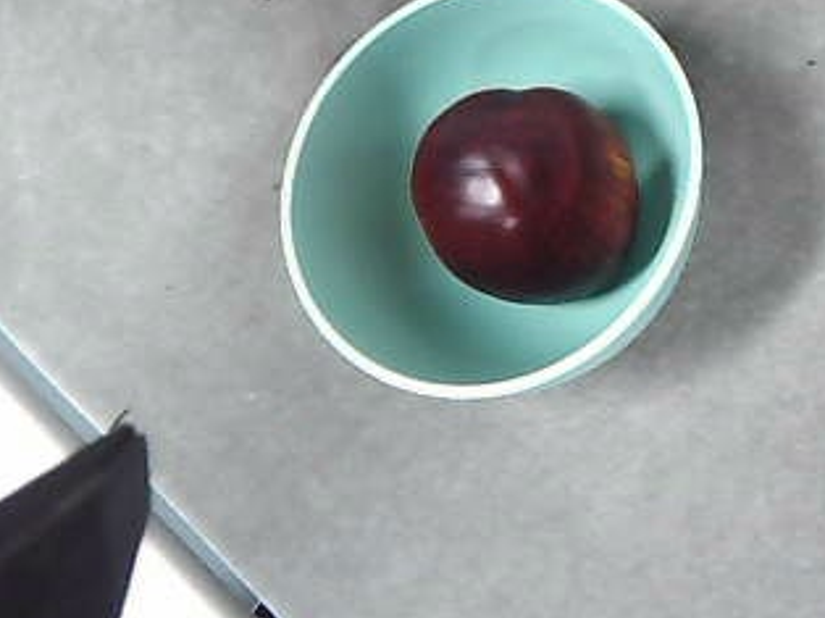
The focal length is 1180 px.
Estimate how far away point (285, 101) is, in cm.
41.7
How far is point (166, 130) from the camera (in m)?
0.429
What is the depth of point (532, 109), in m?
0.316
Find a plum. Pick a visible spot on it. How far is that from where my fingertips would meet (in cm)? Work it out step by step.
Where the fingertips would meet: at (511, 460), depth ≈ 12.3 cm
Plum: at (526, 193), depth ≈ 30.4 cm
Ahead = object depth - fingertip depth = 30.4 - 12.3 = 18.1 cm
Right of the fingertips ≈ 0.5 cm
Down from the fingertips ≈ -2.5 cm
Total distance = sqrt(ahead^2 + right^2 + down^2) = sqrt(18.1^2 + 0.5^2 + (-2.5)^2) = 18.3 cm
